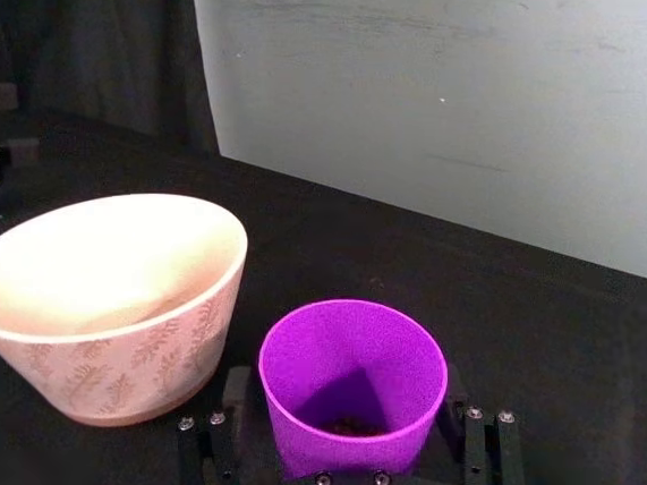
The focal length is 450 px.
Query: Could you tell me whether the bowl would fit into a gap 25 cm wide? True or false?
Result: true
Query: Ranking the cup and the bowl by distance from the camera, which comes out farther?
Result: The bowl is further away.
